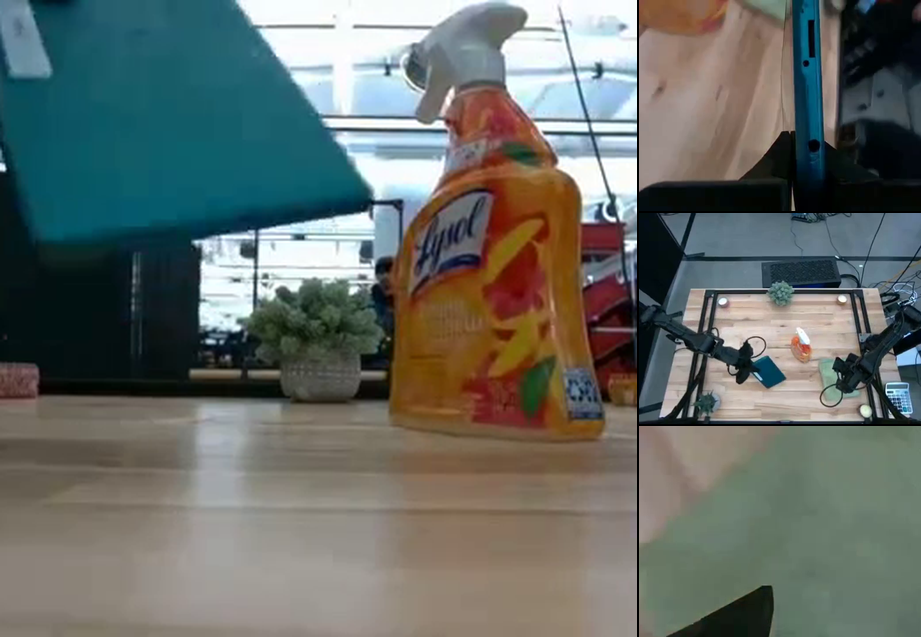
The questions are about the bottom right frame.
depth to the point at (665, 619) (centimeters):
19.7
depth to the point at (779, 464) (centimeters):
16.1
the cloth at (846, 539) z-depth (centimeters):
15.6
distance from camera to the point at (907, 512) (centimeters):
14.6
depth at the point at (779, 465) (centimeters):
16.2
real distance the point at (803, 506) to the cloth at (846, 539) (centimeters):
3.2
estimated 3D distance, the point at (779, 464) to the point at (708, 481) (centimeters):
4.4
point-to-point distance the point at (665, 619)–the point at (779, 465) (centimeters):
12.8
